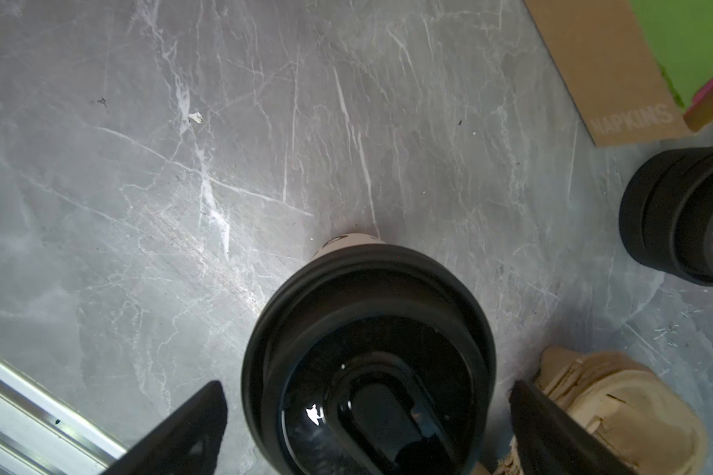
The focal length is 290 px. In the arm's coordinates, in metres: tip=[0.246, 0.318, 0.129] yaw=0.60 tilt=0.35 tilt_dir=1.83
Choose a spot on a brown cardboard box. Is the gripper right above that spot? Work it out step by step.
Brown cardboard box: at (582, 14)
Going straight down, the gripper lands at: (370, 397)
Error right in the image ≈ 0.130 m
Error up in the image ≈ 0.157 m
Image right, in the arm's axes = (cos(yaw), sin(yaw)) = (cos(0.60), sin(0.60)) = (0.825, 0.565)
Image up, in the arm's axes = (-sin(yaw), cos(yaw)) = (-0.565, 0.825)
Move = error right × image right + error up × image up = 0.130 × (0.825, 0.565) + 0.157 × (-0.565, 0.825) = (0.019, 0.203) m
New position = tip + move = (0.246, 0.318) + (0.019, 0.203) = (0.265, 0.521) m
Distance to move = √(0.019² + 0.203²) = 0.204 m
Lined up (within 0.02 m)? 0.204 ≥ 0.02, so no
